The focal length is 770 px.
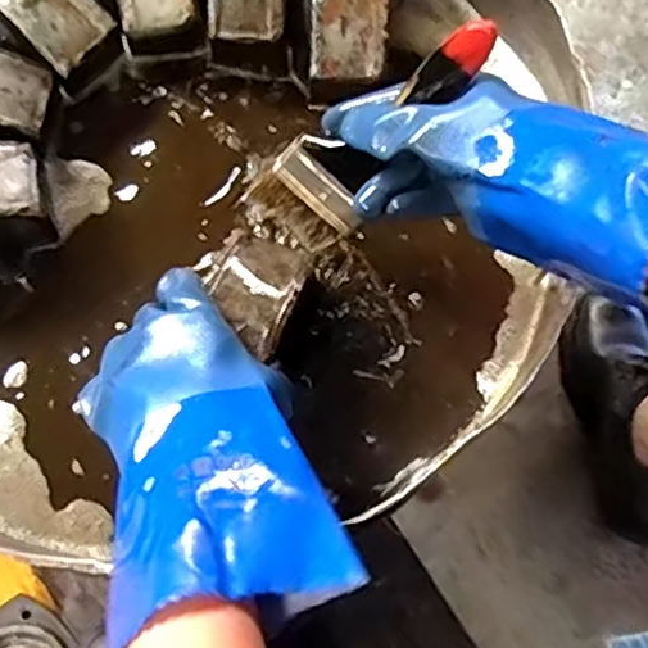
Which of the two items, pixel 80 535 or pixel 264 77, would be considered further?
pixel 264 77

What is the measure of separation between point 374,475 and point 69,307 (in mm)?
253

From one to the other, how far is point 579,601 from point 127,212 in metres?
0.616

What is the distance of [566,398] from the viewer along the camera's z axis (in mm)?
879

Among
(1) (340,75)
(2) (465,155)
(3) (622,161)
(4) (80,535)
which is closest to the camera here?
(3) (622,161)

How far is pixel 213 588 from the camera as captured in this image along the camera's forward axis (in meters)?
0.334

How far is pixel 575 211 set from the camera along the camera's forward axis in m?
0.371

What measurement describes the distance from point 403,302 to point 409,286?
0.53 inches

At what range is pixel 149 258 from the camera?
57.9cm

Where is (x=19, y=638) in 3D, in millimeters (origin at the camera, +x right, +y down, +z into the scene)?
(-322, 332, 818)

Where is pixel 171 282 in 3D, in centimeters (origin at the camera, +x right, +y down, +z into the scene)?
(-9.9, -2.7, 49.3)

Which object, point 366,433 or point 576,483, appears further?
point 576,483

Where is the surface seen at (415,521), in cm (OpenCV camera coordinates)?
(9.7, 21.2, 84.0)

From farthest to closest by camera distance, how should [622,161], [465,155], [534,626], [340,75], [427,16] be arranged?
1. [534,626]
2. [427,16]
3. [340,75]
4. [465,155]
5. [622,161]

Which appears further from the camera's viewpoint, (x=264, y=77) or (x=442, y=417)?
(x=264, y=77)

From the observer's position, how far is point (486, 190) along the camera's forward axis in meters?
0.413

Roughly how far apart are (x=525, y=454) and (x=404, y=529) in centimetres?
16.0

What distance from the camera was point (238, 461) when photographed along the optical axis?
15.31 inches

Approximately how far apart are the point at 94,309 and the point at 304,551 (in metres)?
0.286

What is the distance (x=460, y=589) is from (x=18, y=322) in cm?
53.5

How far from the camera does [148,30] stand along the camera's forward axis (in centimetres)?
58.6

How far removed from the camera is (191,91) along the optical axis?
0.612 meters

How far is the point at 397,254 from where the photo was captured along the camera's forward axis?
0.587m
